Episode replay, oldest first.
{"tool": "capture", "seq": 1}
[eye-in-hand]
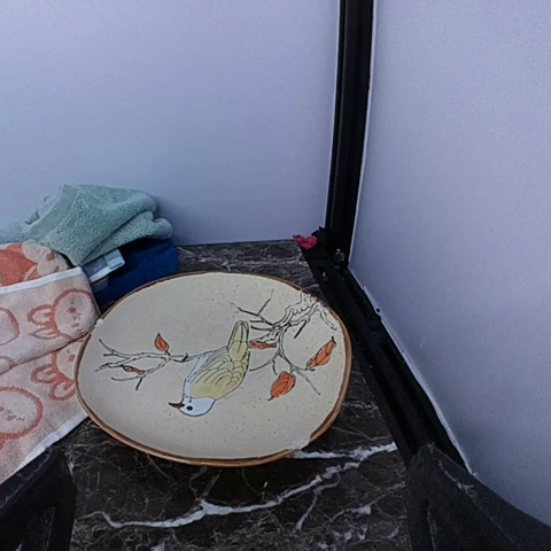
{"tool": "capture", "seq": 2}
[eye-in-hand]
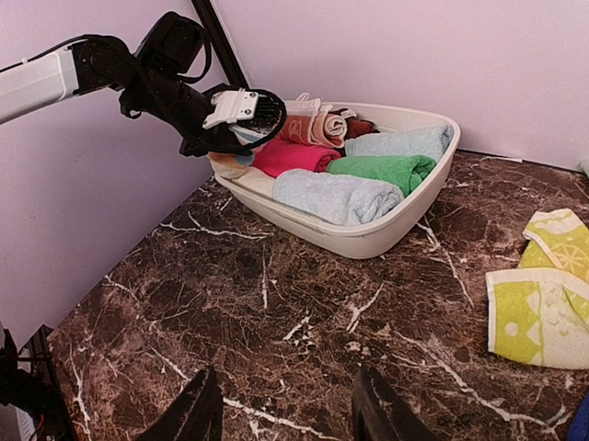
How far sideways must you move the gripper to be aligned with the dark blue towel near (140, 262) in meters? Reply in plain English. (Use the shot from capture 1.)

Probably 0.095m to the left.

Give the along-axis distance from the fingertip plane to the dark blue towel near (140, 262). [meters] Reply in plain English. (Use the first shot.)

Around 0.275m to go.

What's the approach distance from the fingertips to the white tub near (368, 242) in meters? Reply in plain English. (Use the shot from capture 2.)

Looks like 0.230m.

